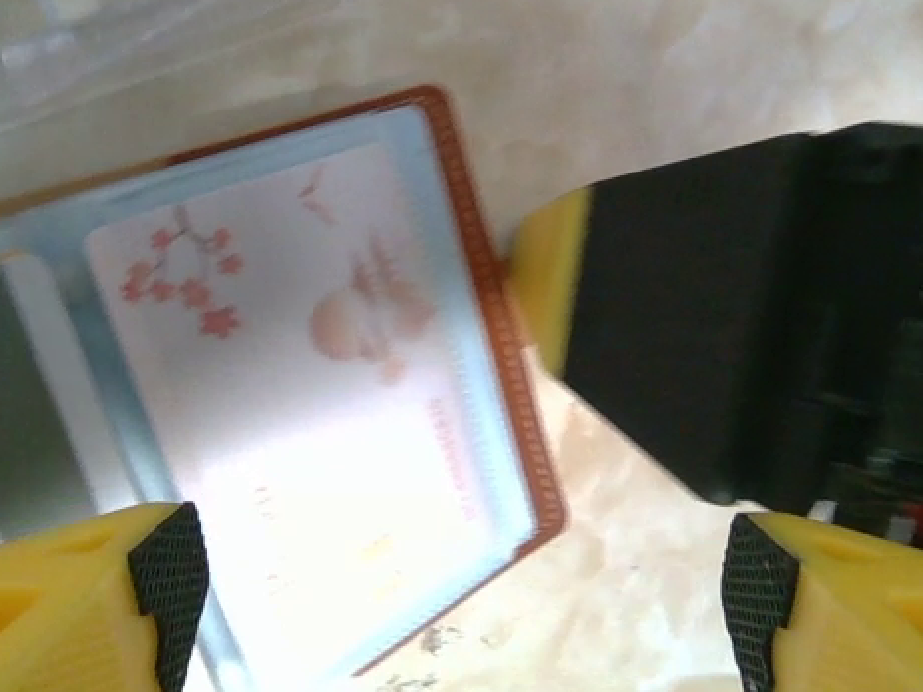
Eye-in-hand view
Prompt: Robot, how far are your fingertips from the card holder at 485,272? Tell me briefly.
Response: 80 mm in a straight line.

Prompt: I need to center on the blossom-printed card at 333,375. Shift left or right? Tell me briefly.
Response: Left, no doubt.

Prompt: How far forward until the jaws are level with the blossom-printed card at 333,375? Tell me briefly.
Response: Estimated 49 mm.

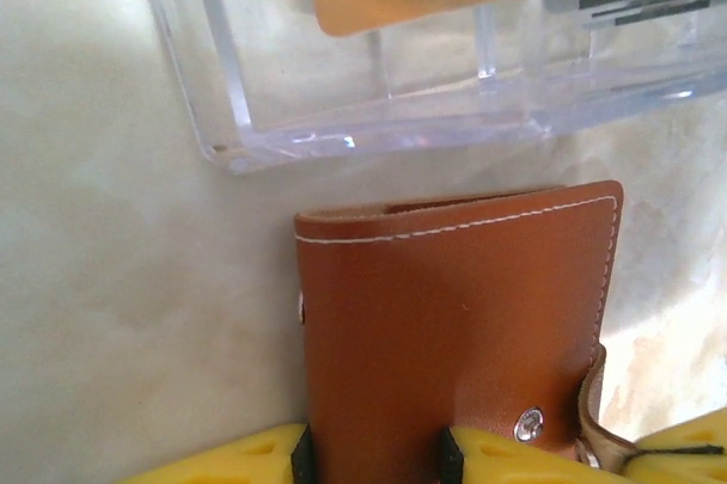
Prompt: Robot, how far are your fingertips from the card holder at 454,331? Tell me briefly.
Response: 29 mm in a straight line.

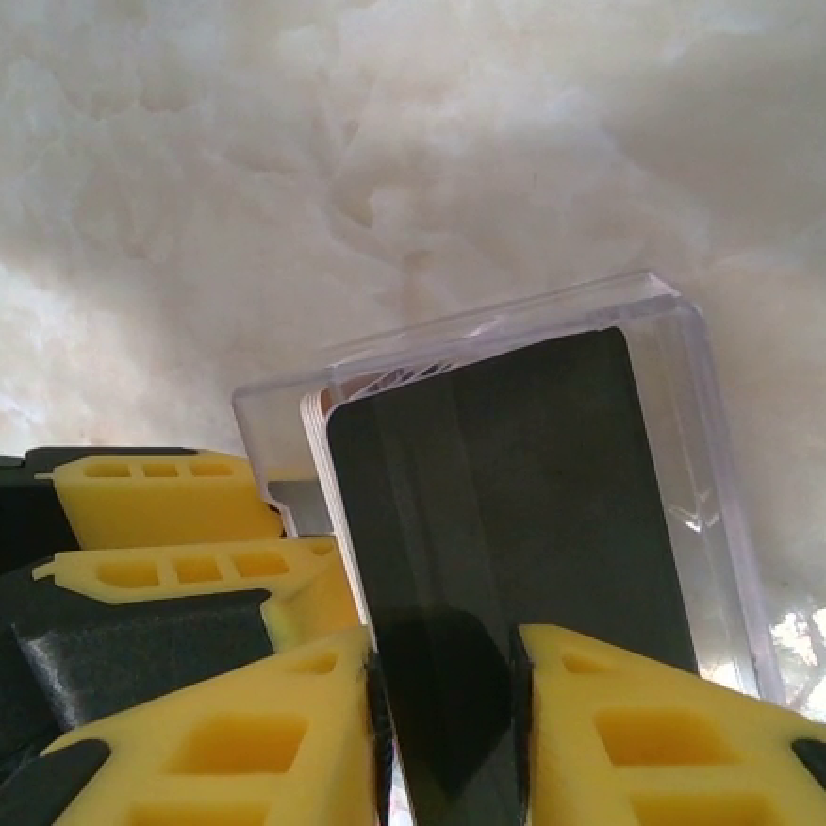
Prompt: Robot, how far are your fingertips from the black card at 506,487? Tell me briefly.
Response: 24 mm in a straight line.

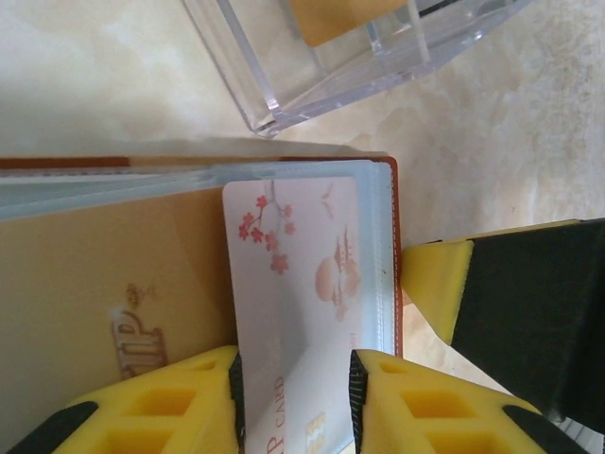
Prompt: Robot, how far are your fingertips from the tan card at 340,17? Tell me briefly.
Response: 89 mm in a straight line.

